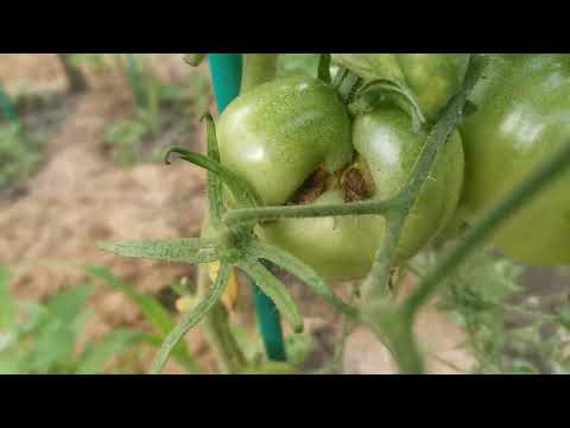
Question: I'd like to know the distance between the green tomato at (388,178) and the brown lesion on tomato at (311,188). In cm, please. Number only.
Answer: 2.8

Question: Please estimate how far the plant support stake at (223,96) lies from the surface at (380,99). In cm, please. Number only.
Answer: 9.7

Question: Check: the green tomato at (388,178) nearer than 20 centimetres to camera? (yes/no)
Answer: no

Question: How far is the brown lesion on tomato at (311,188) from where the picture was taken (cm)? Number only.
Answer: 27.7

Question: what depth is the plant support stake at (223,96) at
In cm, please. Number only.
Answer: 35.0

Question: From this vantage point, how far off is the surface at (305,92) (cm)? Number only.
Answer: 27.4

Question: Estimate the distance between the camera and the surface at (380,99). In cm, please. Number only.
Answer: 27.0

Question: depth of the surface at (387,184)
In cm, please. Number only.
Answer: 26.0

